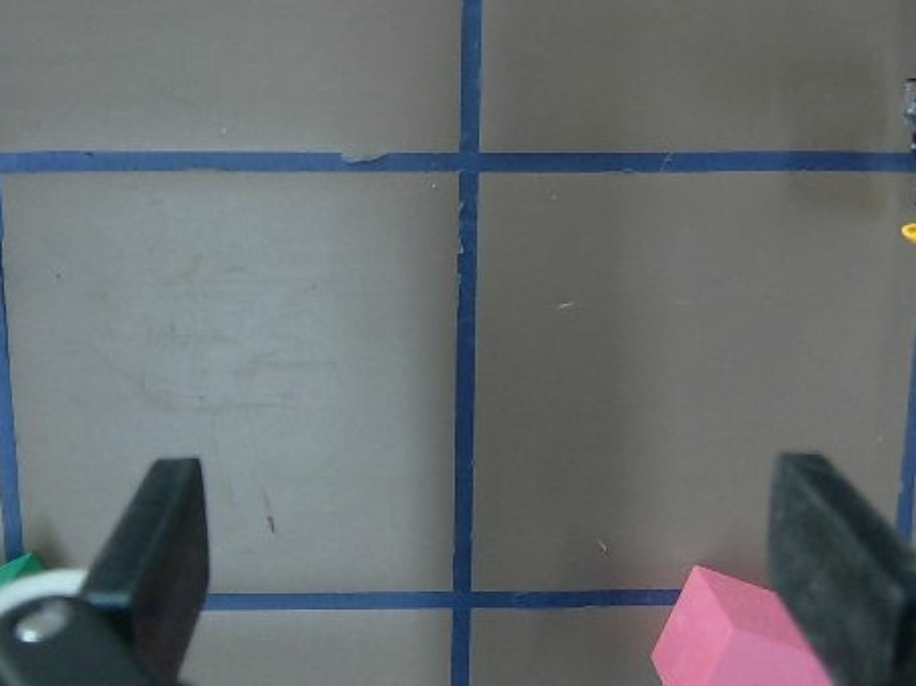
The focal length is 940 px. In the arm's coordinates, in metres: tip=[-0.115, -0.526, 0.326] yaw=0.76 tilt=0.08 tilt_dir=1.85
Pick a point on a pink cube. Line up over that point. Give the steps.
Pink cube: pixel (739, 672)
Where the gripper would land: (432, 240)
Error right in the image ≈ 0.142 m
Error up in the image ≈ -0.203 m
Image right, in the arm's axes = (cos(yaw), sin(yaw)) = (cos(0.76), sin(0.76)) = (0.725, 0.689)
Image up, in the arm's axes = (-sin(yaw), cos(yaw)) = (-0.689, 0.725)
Move = error right × image right + error up × image up = 0.142 × (0.725, 0.689) + (-0.203) × (-0.689, 0.725) = (0.243, -0.049) m
New position = tip + move = (-0.115, -0.526) + (0.243, -0.049) = (0.128, -0.575) m
Distance to move = √(0.243² + (-0.049)²) = 0.248 m
Lined up already (within 0.02 m)? 0.248 ≥ 0.02, so no
